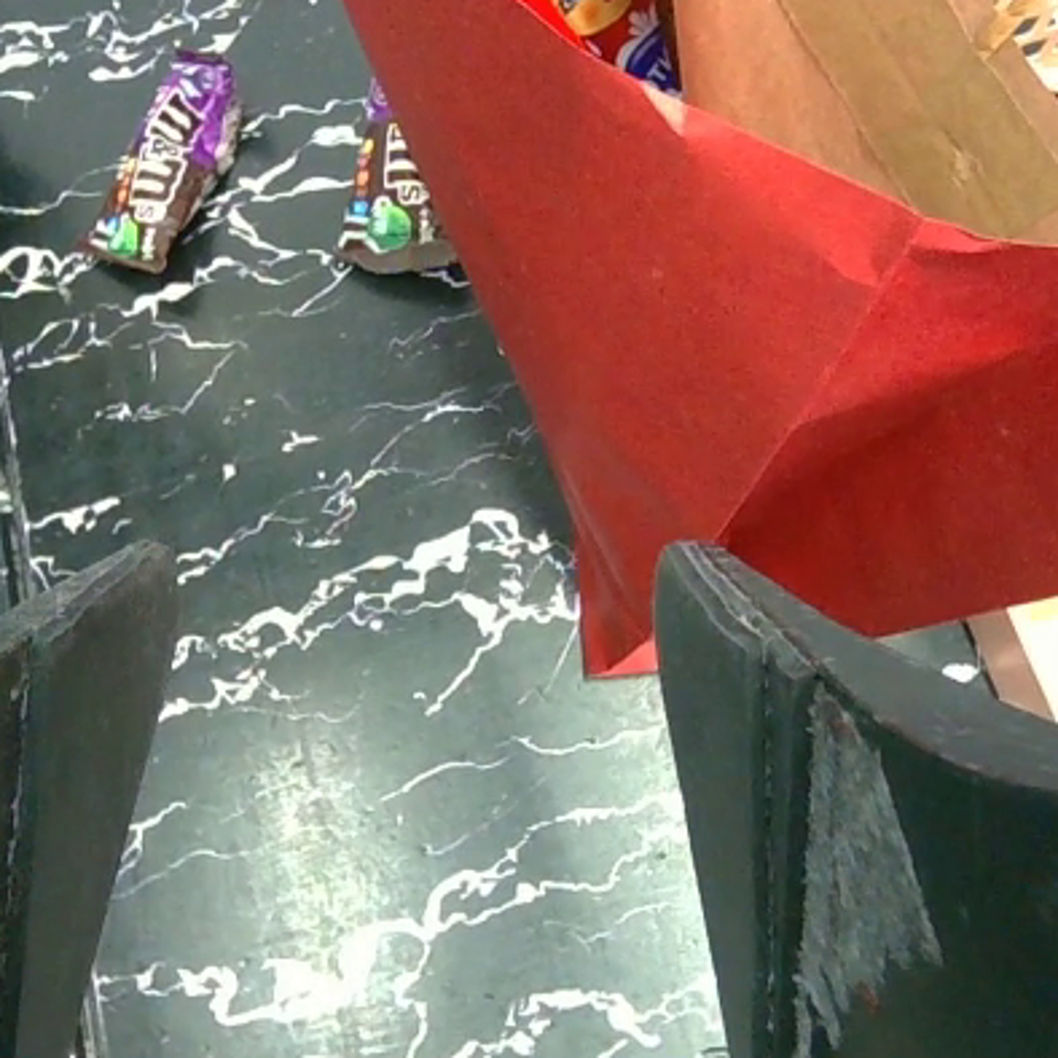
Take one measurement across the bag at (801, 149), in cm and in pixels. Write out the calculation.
True size ~ 16.4 cm
Edges: (470, 277), (1024, 65)
Apparent size = sqrt((1024 - 470)**2 + (277 - 65)**2) = 593 px
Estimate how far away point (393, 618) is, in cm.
45.2
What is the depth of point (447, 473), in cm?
46.9
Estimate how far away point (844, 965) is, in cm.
8.5
